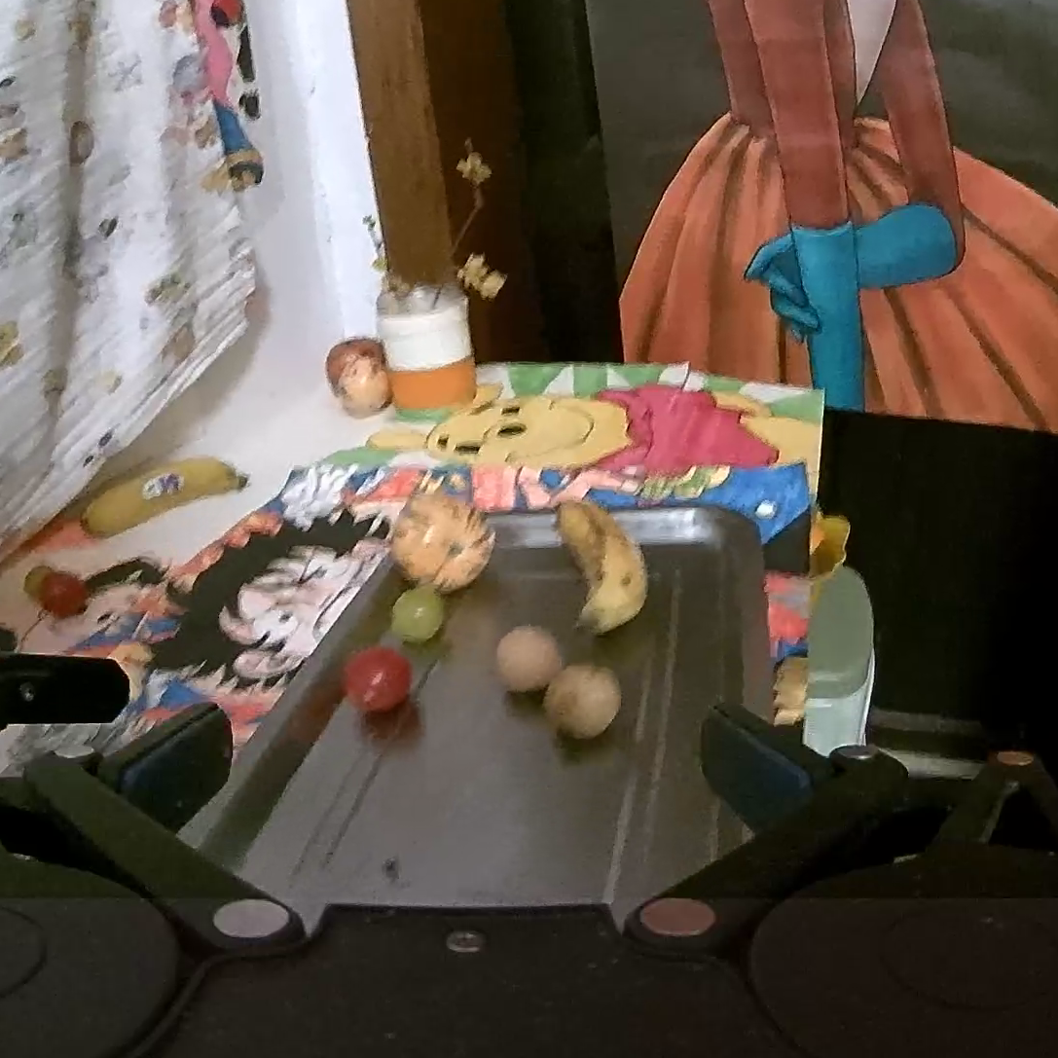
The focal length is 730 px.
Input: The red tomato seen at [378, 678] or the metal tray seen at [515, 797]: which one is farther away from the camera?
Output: The red tomato is deeper.
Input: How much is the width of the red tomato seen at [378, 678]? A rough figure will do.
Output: 3 centimetres wide.
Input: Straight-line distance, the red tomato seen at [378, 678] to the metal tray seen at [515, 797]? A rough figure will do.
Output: About 8 centimetres, straight-line.
